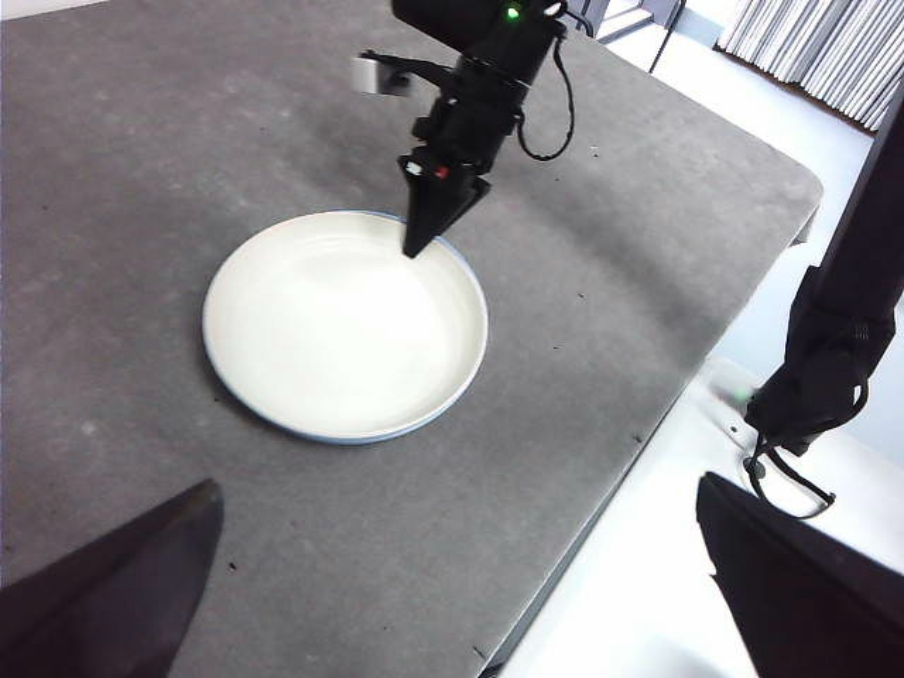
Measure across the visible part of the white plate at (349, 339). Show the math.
Actual size ≈ 22.3 cm
Edge pixels: (204, 327), (486, 327)
Size in pixels = 486 - 204 = 282 px
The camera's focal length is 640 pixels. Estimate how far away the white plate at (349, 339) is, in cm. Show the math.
Depth = focal length * actual size / size in pixels = 640 * 22.3 / 282 = 50.6 cm
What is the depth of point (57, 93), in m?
0.629
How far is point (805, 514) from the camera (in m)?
0.521
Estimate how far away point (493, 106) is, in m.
0.463
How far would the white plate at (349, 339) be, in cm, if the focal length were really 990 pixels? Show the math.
Depth = focal length * actual size / size in pixels = 990 * 22.3 / 282 = 78.3 cm
